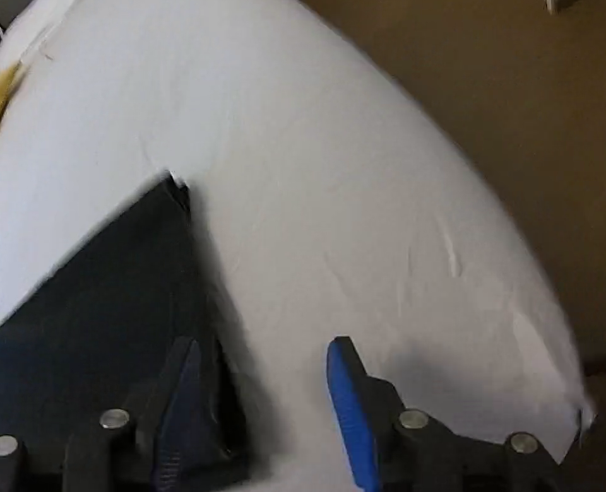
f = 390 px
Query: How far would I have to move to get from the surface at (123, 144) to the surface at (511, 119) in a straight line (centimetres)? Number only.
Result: 81.9
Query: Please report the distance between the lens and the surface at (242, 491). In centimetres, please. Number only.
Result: 18.7
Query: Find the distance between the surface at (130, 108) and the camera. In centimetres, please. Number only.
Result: 40.9
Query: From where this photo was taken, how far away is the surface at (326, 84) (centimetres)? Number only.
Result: 27.1
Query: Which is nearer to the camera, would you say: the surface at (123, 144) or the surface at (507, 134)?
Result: surface at (123, 144)
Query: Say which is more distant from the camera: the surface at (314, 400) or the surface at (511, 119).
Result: surface at (511, 119)
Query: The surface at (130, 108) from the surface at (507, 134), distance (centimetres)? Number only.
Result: 77.5
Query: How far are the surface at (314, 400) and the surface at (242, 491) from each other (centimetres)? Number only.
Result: 7.0
